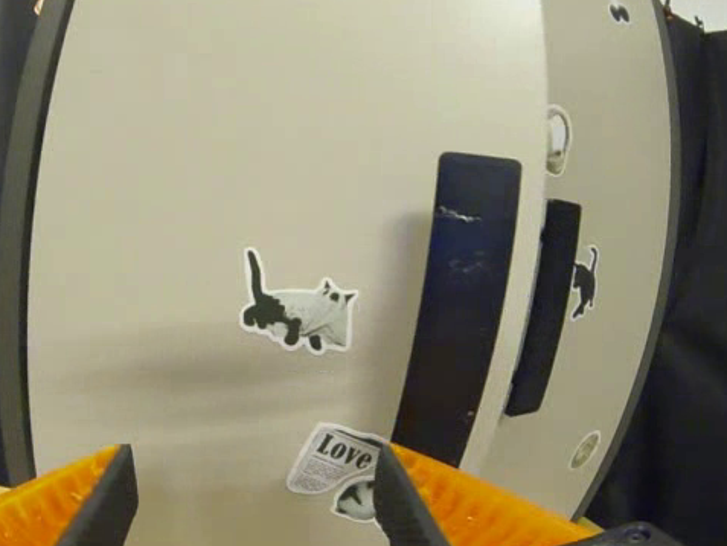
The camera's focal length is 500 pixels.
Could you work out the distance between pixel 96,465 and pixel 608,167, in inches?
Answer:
~16.4 in.
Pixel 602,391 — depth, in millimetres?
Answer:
~417 mm.
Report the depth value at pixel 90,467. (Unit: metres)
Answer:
~0.120 m.
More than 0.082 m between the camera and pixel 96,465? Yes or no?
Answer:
Yes.
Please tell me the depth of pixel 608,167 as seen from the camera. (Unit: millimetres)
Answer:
~369 mm.
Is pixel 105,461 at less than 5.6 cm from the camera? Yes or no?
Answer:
No.
